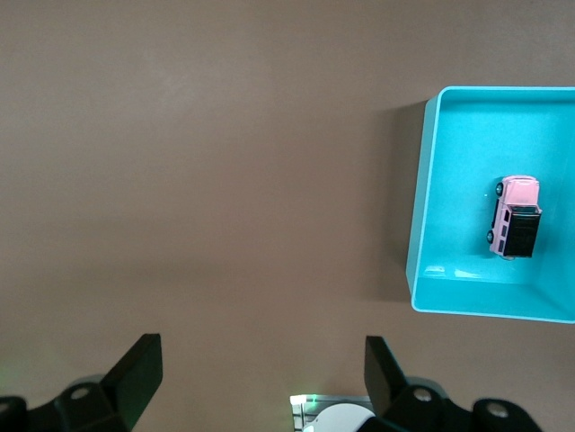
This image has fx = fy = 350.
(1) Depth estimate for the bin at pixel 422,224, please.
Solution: 47.8 cm.
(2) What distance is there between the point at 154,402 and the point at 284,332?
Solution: 34.2 cm.
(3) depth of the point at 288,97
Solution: 54.2 cm.
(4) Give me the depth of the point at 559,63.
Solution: 48.6 cm.
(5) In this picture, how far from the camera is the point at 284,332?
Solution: 65.2 cm.
